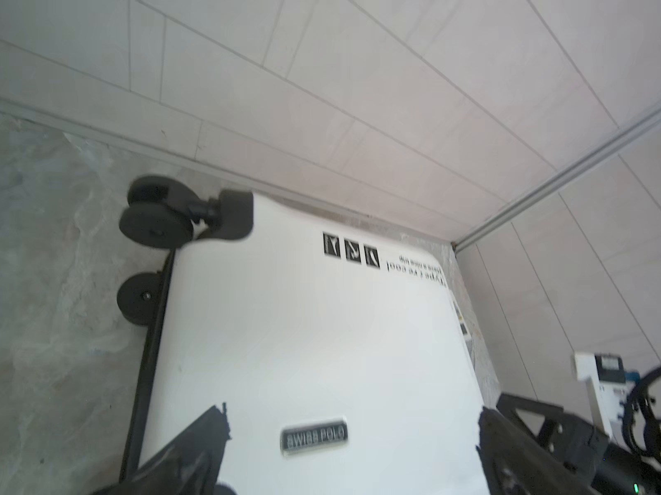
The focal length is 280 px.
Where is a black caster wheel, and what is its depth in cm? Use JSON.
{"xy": [139, 293], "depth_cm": 33.2}
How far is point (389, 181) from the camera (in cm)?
67.6
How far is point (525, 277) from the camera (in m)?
0.776
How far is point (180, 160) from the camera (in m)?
0.498
